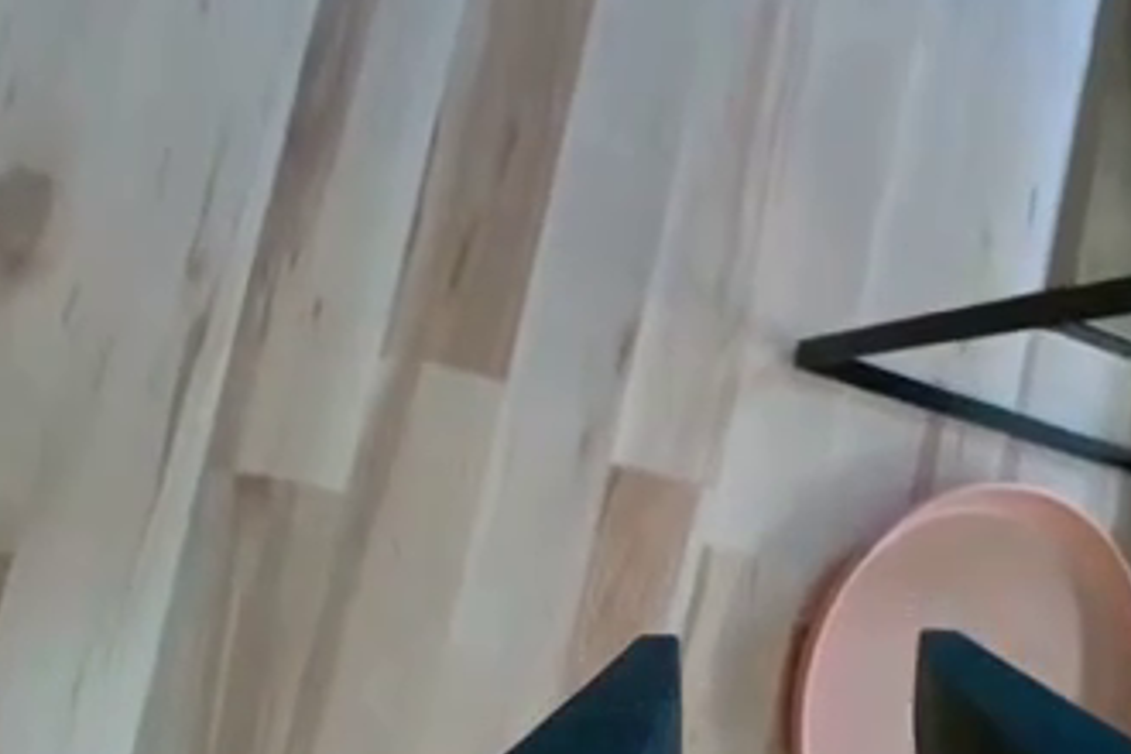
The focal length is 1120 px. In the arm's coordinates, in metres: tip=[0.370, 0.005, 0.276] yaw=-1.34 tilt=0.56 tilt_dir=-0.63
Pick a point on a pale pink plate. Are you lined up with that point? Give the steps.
Pale pink plate: pixel (999, 570)
Spot straight below the gripper: (364, 546)
Gap right in the image ≈ 0.271 m
Gap up in the image ≈ -0.017 m
Image right, in the arm's axes = (cos(yaw), sin(yaw)) = (cos(-1.34), sin(-1.34)) = (0.229, -0.973)
Image up, in the arm's axes = (-sin(yaw), cos(yaw)) = (0.973, 0.229)
Move = gap right · image right + gap up · image up = 0.271 · (0.229, -0.973) + (-0.017) · (0.973, 0.229) = (0.046, -0.268) m
Target = tip + move = (0.370, 0.005) + (0.046, -0.268) = (0.416, -0.263) m
Distance to move = √(0.046² + (-0.268)²) = 0.272 m
Lined up (within 0.02 m)? 0.272 ≥ 0.02, so no
